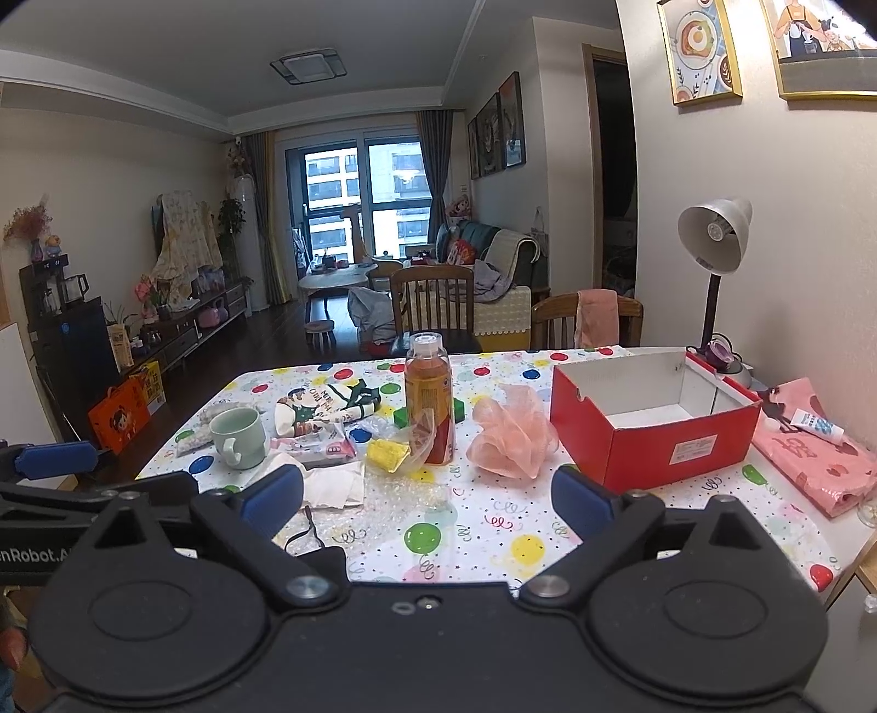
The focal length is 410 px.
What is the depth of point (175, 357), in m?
2.936
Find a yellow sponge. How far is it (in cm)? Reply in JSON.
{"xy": [386, 453], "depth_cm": 56.1}
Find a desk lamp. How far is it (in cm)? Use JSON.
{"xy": [712, 257], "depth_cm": 61.0}
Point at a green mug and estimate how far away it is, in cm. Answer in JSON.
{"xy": [239, 439], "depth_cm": 56.5}
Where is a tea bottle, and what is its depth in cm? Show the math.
Position in the image: (429, 400)
Edge pixels: (406, 400), (453, 397)
Apparent size = √((453 − 406)² + (400 − 397)²) = 47 px
Actual size ≈ 6.5 cm
Distance = focal length × actual size / apparent size = 410 × 6.5 / 47 = 56.7 cm
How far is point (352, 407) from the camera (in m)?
0.717
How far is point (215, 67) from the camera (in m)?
2.419
